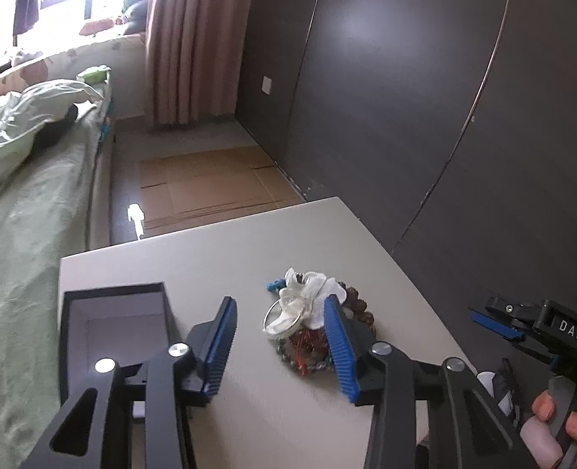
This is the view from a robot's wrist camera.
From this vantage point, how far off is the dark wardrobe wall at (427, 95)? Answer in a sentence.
The image puts the dark wardrobe wall at (427, 95) at a depth of 53.9 centimetres.

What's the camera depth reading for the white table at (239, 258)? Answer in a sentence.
Measured from the camera, the white table at (239, 258) is 31.6 centimetres away.

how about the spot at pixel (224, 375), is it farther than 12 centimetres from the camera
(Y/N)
Y.

